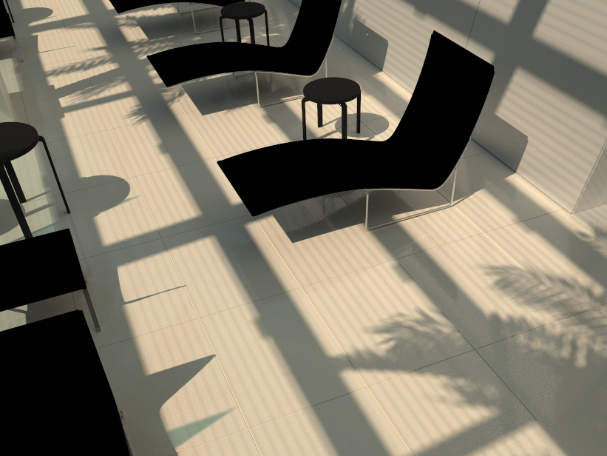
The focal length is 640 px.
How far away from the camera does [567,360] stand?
4210mm

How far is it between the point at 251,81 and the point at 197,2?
1890mm

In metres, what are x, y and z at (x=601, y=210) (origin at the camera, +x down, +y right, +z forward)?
(-0.14, 2.54, 5.64)

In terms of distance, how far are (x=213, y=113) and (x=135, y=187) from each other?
162cm

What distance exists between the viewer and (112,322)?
4.73m

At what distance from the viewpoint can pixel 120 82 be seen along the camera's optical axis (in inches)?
331

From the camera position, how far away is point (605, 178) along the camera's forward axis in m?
5.54

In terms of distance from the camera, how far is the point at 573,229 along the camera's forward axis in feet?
17.8

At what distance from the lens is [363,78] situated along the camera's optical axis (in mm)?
8164

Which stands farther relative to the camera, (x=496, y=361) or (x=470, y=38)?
(x=470, y=38)

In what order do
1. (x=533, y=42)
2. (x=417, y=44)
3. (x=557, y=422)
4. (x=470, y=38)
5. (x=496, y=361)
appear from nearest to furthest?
(x=557, y=422) < (x=496, y=361) < (x=533, y=42) < (x=470, y=38) < (x=417, y=44)

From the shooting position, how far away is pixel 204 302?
4876mm

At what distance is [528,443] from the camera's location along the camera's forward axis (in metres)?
3.66

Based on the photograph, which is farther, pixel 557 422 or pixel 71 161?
pixel 71 161

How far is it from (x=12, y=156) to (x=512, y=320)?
13.2 ft

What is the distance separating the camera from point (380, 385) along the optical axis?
4097 mm

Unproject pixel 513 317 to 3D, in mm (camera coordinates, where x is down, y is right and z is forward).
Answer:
(630, 1503, 4582)

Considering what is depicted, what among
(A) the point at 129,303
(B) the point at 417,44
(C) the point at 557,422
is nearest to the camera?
(C) the point at 557,422

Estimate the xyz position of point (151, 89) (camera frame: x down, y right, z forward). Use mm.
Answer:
(-1607, -1814, 8188)

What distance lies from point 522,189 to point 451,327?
2.00m

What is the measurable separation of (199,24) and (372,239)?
5757 mm

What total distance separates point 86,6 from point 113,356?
7.99 metres

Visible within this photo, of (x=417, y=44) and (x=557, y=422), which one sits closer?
(x=557, y=422)
